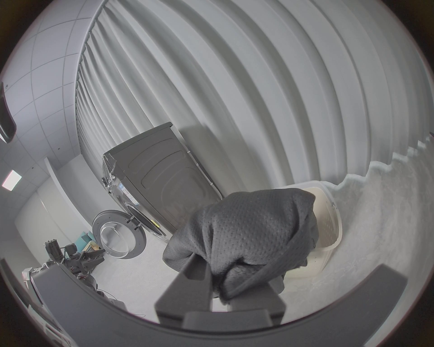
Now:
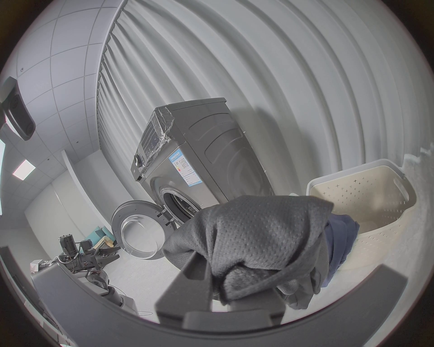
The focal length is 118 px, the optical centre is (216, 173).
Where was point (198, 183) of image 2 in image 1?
[137, 204]
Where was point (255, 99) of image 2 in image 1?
[202, 117]
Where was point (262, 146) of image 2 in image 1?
[212, 159]
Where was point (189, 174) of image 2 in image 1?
[131, 198]
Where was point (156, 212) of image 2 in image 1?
[125, 219]
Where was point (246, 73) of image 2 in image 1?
[190, 95]
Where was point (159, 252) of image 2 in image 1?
[131, 252]
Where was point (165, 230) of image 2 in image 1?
[134, 233]
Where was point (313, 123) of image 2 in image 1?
[256, 138]
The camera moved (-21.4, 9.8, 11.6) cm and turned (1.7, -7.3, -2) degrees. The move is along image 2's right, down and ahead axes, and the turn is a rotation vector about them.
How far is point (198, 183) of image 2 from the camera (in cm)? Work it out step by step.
Same point in image 1: (137, 204)
Lens distortion: too large to triangulate
Estimated depth ≈ 32.8 cm
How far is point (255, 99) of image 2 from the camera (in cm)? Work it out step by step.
Same point in image 1: (202, 117)
Lens distortion: too large to triangulate
Estimated depth ≈ 58.3 cm
